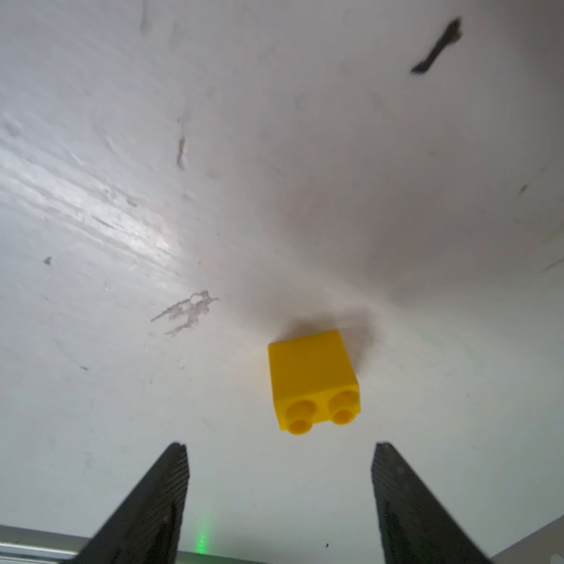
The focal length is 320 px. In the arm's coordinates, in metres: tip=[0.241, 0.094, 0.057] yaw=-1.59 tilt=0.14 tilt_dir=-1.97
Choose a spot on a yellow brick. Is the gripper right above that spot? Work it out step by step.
Yellow brick: pixel (312, 374)
Where the gripper would land: (269, 381)
Gap right in the image ≈ 0.017 m
Gap up in the image ≈ 0.000 m
Image right, in the arm's axes = (cos(yaw), sin(yaw)) = (cos(-1.59), sin(-1.59)) = (-0.019, -1.000)
Image up, in the arm's axes = (-sin(yaw), cos(yaw)) = (1.000, -0.019)
Move = gap right · image right + gap up · image up = 0.017 · (-0.019, -1.000) + 0.000 · (1.000, -0.019) = (0.000, -0.017) m
New position = tip + move = (0.241, 0.094) + (0.000, -0.017) = (0.241, 0.077) m
Length of the move = √(0.000² + (-0.017)²) = 0.017 m
Lined up (within 0.02 m)? 0.017 < 0.02, so yes
